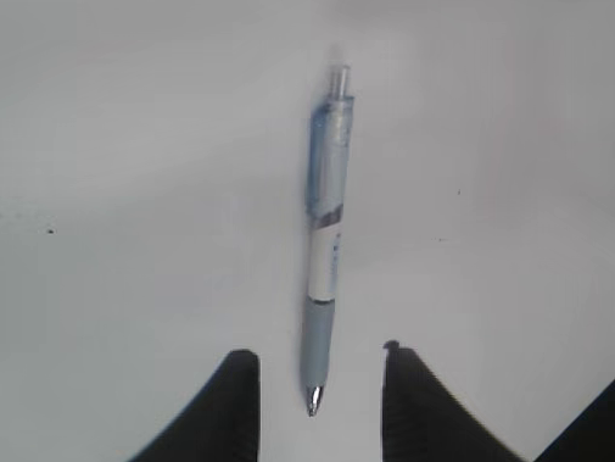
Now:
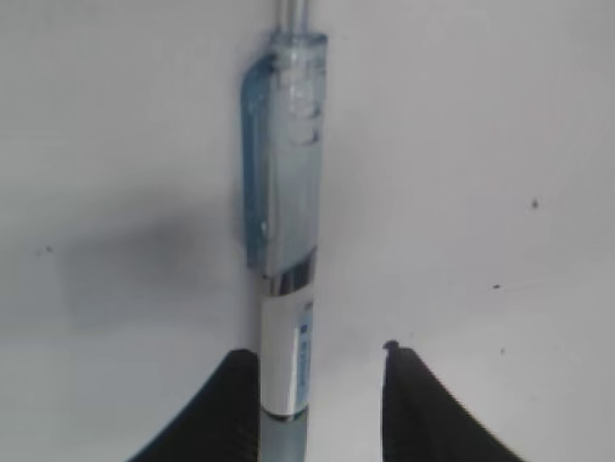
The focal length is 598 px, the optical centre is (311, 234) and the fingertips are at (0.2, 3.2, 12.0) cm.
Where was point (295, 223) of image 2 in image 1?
[333, 188]
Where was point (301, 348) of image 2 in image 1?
[333, 259]
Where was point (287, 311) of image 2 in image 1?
[326, 237]
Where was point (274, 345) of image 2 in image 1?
[318, 257]
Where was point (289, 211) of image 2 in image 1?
[330, 182]
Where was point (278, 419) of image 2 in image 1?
[318, 303]
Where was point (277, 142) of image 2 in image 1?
[327, 146]
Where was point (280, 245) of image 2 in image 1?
[324, 200]
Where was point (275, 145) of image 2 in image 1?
[326, 148]
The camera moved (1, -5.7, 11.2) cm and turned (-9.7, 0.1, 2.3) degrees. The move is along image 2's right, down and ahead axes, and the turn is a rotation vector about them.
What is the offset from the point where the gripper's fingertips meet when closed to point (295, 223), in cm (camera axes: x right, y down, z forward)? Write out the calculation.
Match in image 1: (333, 188)
Lens distortion: small
With the camera's turn undone = (333, 188) rotated by (9.7, -0.1, -2.3) degrees = (329, 83)
Disparity in y = 83 - 223 = -140 px
Pixels from centre = 83 - 234 = -151 px
Depth = (focal length × move down - pixels from centre × move ahead) / disparity = (598 × (-5.7) - (-151) × 11.2) / (-140) = (-3408.6 - (-1691.2)) / (-140) = -1717.4 / (-140) = 12.3 cm
Right of the camera = (x - centre x) × depth / focal length = (295 - 311) × 12.3 / 598 = -0.3 cm
Down from the camera = (y - centre y) × depth / focal length = (223 - 234) × 12.3 / 598 = -0.2 cm
Offset = (right, down, depth) - fingertips = (-0.3, -0.2, 12.3) - (0.2, 3.2, 12.0) = (-0.5, -3.4, 0.3) cm
Is that point where the fingertips would close? no
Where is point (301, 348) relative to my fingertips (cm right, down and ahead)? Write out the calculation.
Match in image 1: (333, 259)
Lens distortion: small
With the camera's turn undone = (333, 259) rotated by (9.7, -0.1, -2.3) degrees = (331, 156)
Disparity in y = 156 - 348 = -192 px
Pixels from centre = 156 - 234 = -78 px
Depth = (focal length × move down - pixels from centre × move ahead) / disparity = (598 × (-5.7) - (-78) × 11.2) / (-192) = (-3408.6 - (-873.6)) / (-192) = -2535 / (-192) = 13.2 cm
Right of the camera = (x - centre x) × depth / focal length = (301 - 311) × 13.2 / 598 = -0.2 cm
Down from the camera = (y - centre y) × depth / focal length = (348 - 234) × 13.2 / 598 = 2.5 cm
Offset = (right, down, depth) - fingertips = (-0.2, 2.5, 13.2) - (0.2, 3.2, 12.0) = (-0.4, -0.7, 1.2) cm
Is that point where the fingertips would close? maybe
